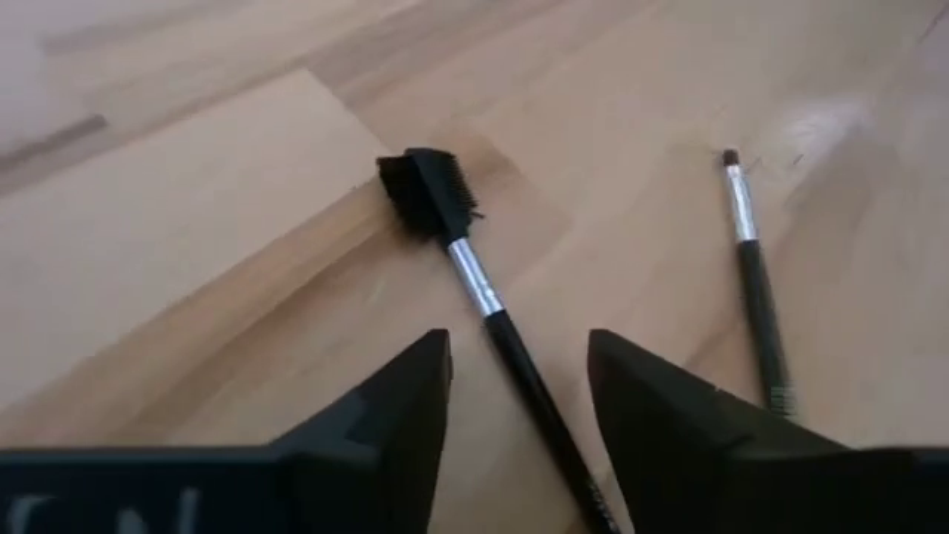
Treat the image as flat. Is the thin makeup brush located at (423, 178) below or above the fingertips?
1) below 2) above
2)
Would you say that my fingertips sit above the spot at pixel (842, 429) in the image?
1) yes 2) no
1)
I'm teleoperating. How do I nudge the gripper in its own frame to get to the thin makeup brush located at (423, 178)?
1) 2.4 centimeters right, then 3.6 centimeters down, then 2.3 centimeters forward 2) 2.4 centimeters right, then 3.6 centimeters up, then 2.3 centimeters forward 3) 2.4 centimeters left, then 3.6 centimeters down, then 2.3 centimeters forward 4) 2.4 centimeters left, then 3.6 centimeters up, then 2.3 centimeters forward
4)
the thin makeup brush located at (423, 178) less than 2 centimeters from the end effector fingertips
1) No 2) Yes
1)
